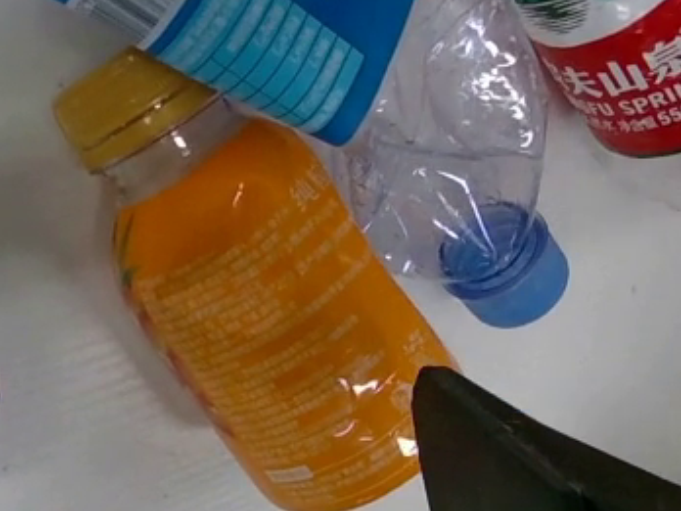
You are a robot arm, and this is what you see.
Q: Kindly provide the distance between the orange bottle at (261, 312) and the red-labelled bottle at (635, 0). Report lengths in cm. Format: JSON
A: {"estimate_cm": 13.1}
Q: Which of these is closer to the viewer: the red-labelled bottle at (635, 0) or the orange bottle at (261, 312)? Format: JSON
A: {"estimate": "orange bottle"}
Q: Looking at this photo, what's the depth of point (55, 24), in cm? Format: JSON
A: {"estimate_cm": 17.8}
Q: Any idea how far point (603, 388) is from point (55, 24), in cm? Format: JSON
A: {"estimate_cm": 25.4}
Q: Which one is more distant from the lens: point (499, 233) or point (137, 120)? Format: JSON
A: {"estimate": "point (499, 233)"}
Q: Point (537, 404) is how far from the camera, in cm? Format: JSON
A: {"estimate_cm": 30.6}
